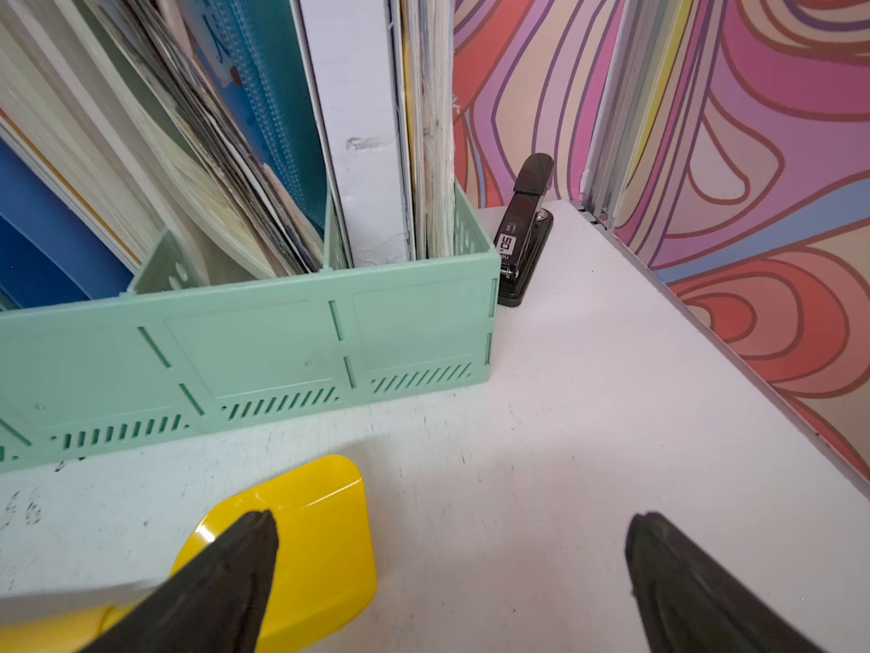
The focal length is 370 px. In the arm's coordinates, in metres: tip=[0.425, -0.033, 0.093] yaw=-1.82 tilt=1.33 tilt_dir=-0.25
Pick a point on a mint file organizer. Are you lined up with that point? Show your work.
Mint file organizer: at (170, 361)
Going straight down, the gripper lands at: (456, 627)
Error right in the picture ≈ -0.147 m
Error up in the picture ≈ 0.087 m
Picture right, in the arm's axes = (cos(yaw), sin(yaw)) = (cos(-1.82), sin(-1.82)) = (-0.247, -0.969)
Picture up, in the arm's axes = (-sin(yaw), cos(yaw)) = (0.969, -0.247)
Move = error right × picture right + error up × picture up = -0.147 × (-0.247, -0.969) + 0.087 × (0.969, -0.247) = (0.121, 0.121) m
Goal = tip + move = (0.425, -0.033) + (0.121, 0.121) = (0.546, 0.088) m
Distance to move = √(0.121² + 0.121²) = 0.171 m
Lined up (within 0.02 m)? 0.171 ≥ 0.02, so no
